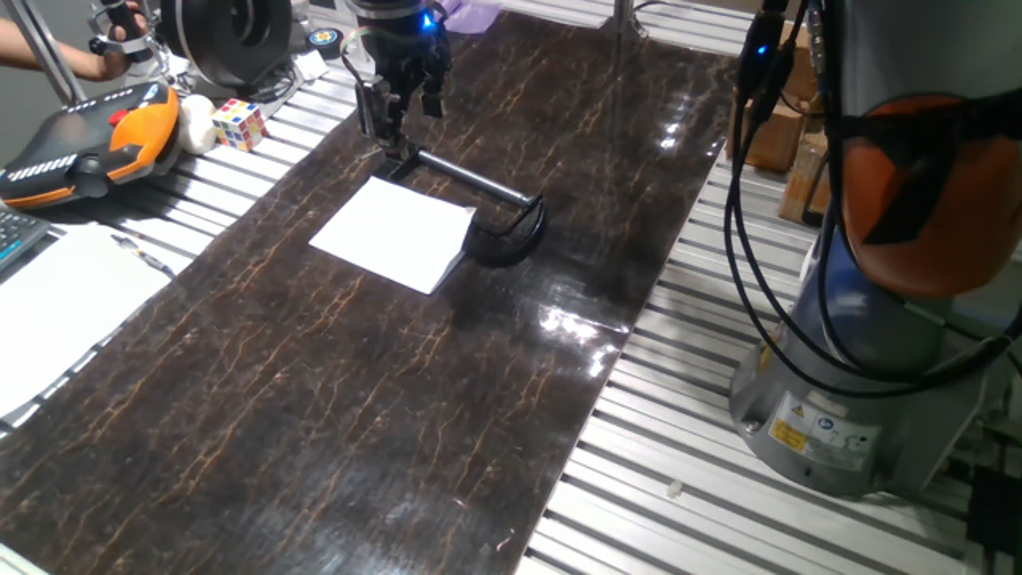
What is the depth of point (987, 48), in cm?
42.4
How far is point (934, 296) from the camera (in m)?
0.485
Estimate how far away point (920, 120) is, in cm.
45.1
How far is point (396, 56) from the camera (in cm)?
71.2
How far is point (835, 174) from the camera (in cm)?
52.3
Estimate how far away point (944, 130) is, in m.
0.445
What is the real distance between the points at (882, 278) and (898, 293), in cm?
1.4
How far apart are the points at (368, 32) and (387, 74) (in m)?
0.043
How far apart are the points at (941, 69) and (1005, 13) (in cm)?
4.1
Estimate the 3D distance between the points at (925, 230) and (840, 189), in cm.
6.7
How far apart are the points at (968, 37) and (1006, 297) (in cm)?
16.9
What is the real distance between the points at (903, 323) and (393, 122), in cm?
50.2
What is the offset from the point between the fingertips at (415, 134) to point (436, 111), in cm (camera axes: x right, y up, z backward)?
2.1, 3.1, -1.9
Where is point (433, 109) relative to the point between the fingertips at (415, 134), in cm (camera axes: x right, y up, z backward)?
1.8, 3.3, -1.9
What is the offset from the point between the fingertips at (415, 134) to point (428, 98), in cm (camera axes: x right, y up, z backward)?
1.3, 4.4, -1.0
